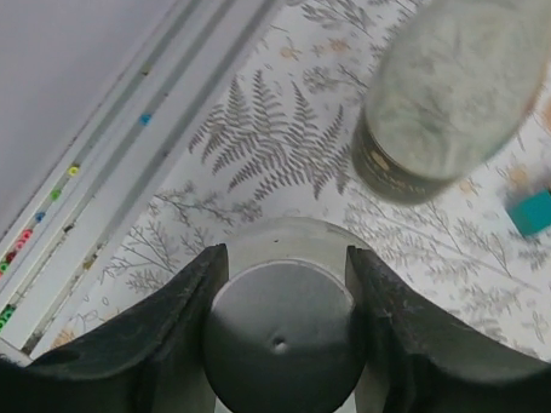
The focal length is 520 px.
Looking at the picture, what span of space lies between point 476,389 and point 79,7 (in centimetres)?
39.1

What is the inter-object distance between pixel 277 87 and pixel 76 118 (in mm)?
174

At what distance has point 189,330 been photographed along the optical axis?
0.09m

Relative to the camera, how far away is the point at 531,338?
1.213 ft

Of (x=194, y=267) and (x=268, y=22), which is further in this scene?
(x=268, y=22)

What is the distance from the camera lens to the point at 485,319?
0.37 metres

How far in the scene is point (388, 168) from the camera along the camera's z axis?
12.04 inches

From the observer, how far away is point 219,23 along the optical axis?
449mm

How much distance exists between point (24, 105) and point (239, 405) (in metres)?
0.35

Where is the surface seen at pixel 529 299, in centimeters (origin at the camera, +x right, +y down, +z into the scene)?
(18.8, 6.9, 37.5)

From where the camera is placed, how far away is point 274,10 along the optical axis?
0.43 metres

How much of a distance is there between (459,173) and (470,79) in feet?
0.27

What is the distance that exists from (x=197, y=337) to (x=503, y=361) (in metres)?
0.05

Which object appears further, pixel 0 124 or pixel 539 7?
pixel 0 124

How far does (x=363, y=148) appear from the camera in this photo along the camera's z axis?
32.2 centimetres

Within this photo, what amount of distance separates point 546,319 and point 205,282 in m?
0.34

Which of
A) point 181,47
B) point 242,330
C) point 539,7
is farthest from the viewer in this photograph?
point 181,47

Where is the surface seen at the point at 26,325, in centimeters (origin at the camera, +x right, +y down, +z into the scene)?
(-18.4, 8.8, 39.5)

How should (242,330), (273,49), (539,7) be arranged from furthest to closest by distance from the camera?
(273,49)
(539,7)
(242,330)

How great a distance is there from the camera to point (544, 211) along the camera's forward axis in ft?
1.19

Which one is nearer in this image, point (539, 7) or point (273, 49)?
point (539, 7)

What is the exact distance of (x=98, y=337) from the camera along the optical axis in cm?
8.3

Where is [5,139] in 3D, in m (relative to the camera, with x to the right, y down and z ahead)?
(-0.194, -0.048, 0.381)
